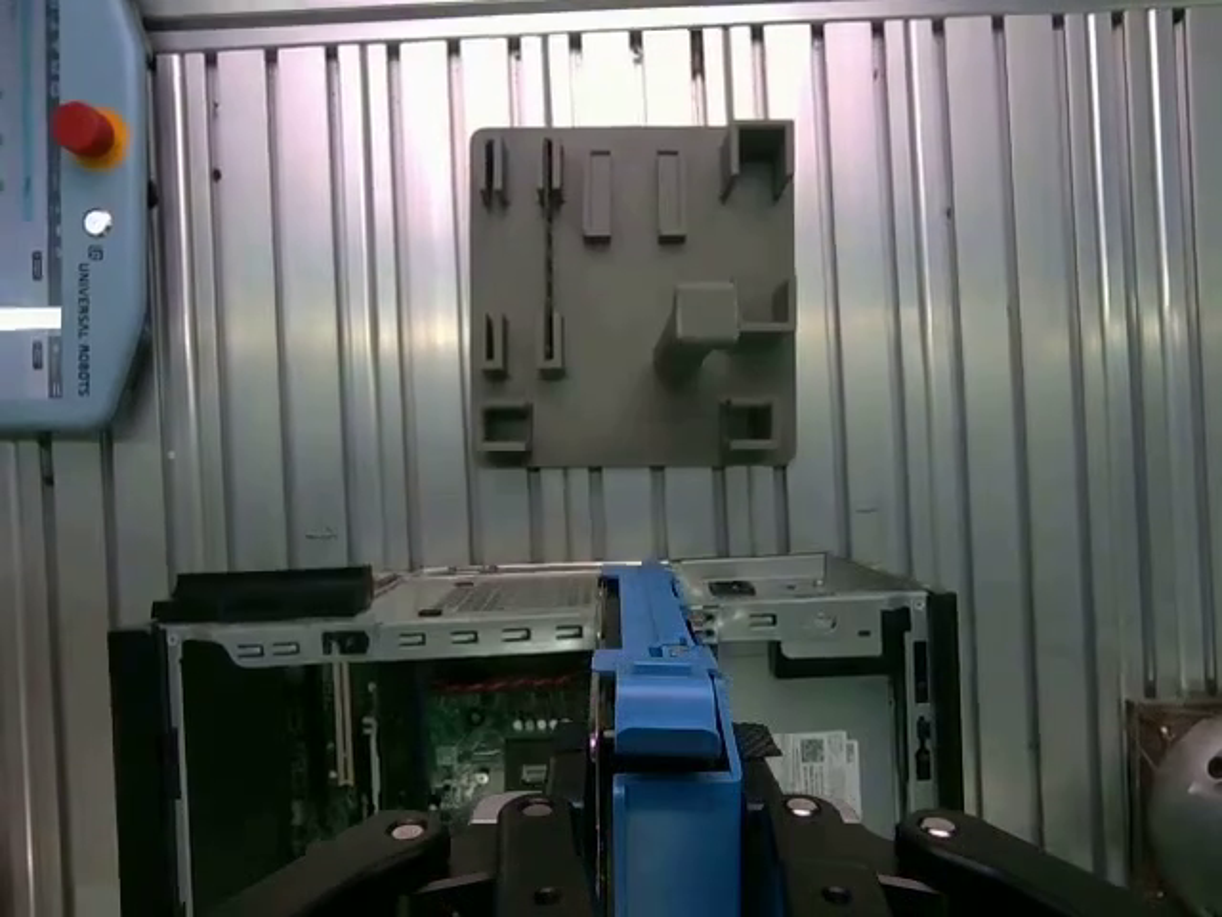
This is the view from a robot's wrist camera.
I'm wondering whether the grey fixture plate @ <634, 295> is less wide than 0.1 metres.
No
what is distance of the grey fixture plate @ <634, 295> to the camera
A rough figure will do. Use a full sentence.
Along the camera's viewing axis, the grey fixture plate @ <634, 295> is 0.49 metres out.
